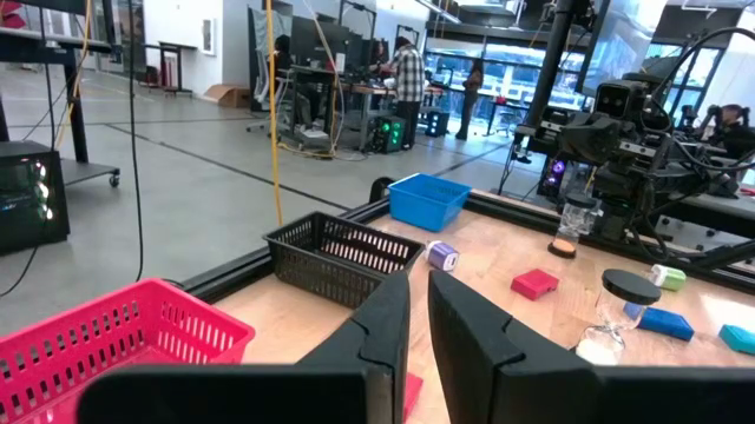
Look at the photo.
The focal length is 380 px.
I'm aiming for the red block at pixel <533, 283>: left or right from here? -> right
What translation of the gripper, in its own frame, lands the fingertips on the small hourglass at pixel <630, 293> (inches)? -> 8in to the right, 5in down, 7in forward
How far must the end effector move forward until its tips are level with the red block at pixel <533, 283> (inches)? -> 13in
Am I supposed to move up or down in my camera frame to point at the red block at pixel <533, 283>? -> down
